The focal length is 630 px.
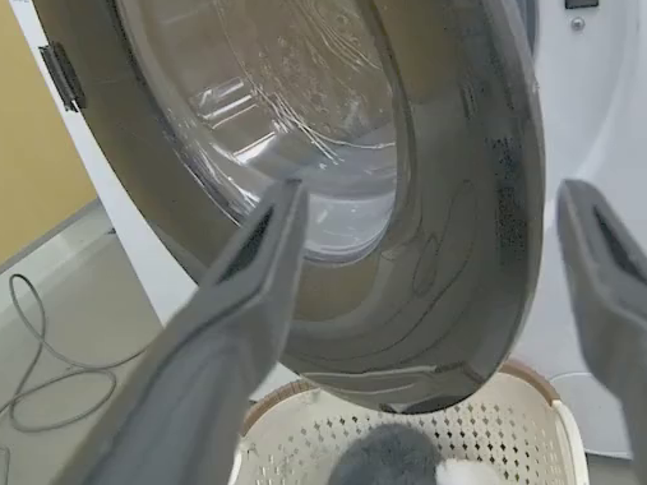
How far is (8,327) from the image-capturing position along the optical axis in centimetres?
123.0

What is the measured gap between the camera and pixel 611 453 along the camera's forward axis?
1.957 feet

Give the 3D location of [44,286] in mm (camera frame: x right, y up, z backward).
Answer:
(-533, -80, -1313)

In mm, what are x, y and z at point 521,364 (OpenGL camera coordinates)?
(182, -112, -569)

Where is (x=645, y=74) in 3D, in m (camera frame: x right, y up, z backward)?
(0.211, 0.109, -0.375)

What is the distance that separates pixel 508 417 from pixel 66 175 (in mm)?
1040

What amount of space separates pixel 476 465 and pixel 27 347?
2.751 ft

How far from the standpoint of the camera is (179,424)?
0.07m

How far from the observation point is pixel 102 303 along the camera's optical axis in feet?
3.93

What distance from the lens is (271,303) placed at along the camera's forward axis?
9.2 cm

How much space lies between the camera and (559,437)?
507 millimetres

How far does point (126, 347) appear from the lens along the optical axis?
1056 mm

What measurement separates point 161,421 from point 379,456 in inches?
22.34

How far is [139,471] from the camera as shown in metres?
0.07

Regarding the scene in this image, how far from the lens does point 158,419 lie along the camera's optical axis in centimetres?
7.2
